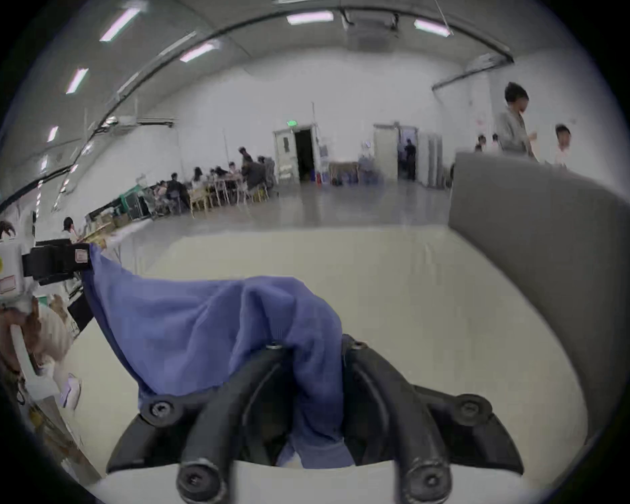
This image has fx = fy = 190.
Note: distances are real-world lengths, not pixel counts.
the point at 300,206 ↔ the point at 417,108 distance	5.81m
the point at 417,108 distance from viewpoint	4.87m
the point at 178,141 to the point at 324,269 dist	9.22m
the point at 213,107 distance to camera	5.28m
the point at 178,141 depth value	5.90m
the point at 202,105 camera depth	5.22m
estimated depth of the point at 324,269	0.77m
